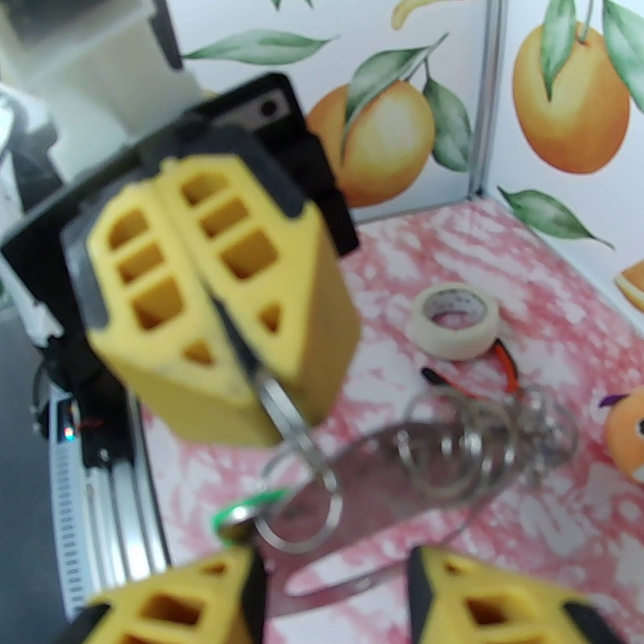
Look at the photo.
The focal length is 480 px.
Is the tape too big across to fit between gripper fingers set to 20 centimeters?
Nope
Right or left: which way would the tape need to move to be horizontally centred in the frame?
left
